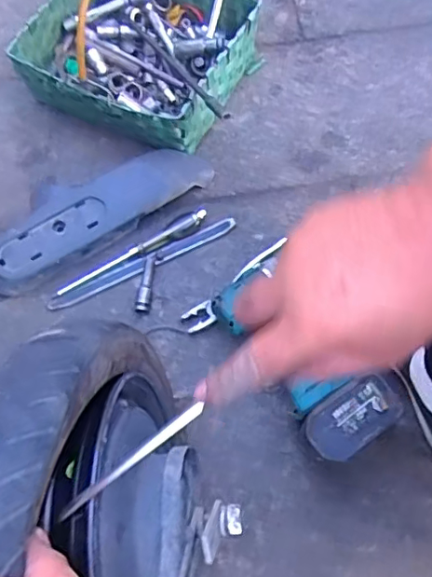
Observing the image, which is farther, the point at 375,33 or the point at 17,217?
the point at 375,33

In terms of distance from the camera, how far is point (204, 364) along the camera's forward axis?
2.410 feet

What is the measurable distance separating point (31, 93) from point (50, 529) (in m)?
0.78

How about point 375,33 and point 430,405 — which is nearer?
point 430,405

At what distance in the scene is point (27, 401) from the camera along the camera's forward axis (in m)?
0.36

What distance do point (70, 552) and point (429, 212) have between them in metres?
0.31

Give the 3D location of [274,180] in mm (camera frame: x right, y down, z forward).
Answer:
(92, -169, 855)

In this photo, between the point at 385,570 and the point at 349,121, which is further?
the point at 349,121

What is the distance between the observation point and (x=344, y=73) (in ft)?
3.08

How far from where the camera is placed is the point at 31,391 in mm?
369

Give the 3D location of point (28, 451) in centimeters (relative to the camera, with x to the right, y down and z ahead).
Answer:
(-11.6, 10.1, 34.3)

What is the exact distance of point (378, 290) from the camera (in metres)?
0.27

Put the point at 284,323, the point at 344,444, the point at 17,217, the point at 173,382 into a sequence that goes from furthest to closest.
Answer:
the point at 17,217 → the point at 173,382 → the point at 344,444 → the point at 284,323

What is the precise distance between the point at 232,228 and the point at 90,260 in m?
0.21

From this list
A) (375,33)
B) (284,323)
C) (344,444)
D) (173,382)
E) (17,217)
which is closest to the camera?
(284,323)

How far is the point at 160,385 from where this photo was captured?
0.58m

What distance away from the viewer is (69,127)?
914 millimetres

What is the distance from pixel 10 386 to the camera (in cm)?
37.3

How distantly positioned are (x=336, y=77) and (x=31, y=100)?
520mm

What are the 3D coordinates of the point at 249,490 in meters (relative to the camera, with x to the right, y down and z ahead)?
(0.042, 0.247, 0.666)

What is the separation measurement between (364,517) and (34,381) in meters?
0.46

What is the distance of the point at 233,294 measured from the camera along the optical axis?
27.62 inches

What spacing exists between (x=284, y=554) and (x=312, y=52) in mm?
806
